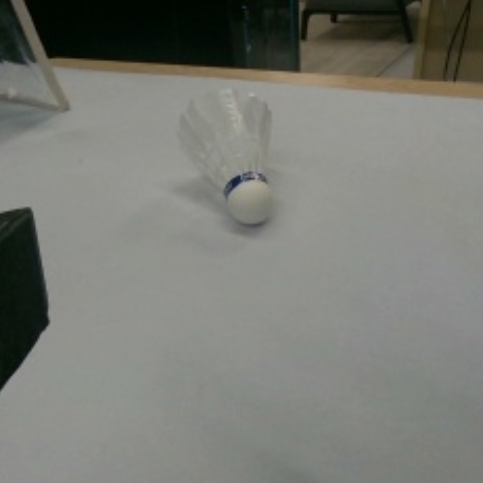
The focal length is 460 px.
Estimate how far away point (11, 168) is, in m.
0.361
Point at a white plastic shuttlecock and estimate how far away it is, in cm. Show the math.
Pixel: (226, 118)
Edge pixels: (191, 156), (266, 156)
Apparent size = 266 - 191 = 75 px
Actual size ≈ 4.5 cm
Distance = focal length × actual size / apparent size = 460 × 4.5 / 75 = 27.6 cm
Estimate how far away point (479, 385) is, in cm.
16.0
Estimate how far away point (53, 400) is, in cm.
17.7
